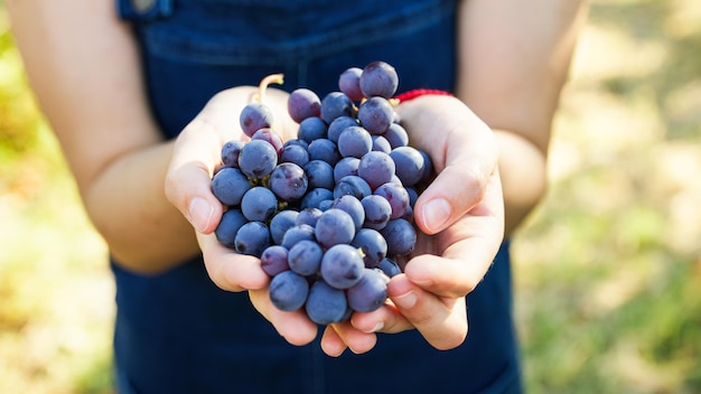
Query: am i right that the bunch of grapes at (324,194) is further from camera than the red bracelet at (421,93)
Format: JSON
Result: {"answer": false}
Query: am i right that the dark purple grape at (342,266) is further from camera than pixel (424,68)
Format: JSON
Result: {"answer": false}
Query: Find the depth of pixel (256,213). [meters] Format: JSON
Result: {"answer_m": 0.54}
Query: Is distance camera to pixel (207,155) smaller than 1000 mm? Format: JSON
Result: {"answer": true}
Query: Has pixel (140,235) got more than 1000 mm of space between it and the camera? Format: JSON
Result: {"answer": false}
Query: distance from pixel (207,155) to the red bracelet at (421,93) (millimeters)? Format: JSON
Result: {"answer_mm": 140}
